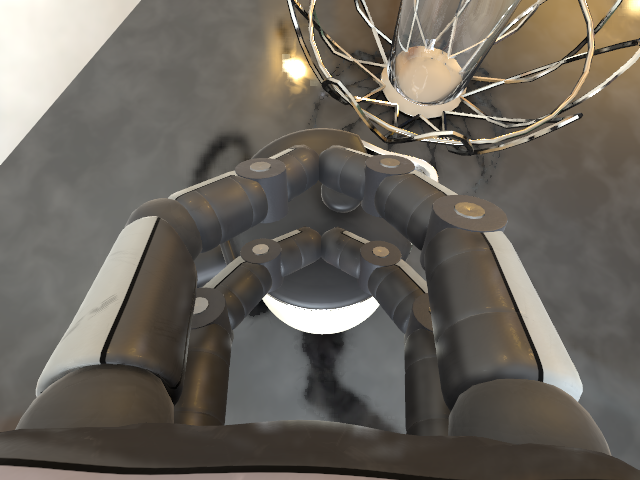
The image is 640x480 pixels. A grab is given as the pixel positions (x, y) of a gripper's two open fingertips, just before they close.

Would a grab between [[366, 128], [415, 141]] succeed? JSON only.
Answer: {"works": false, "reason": "too_narrow"}

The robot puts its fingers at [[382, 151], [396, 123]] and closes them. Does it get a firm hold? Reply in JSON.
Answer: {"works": true}

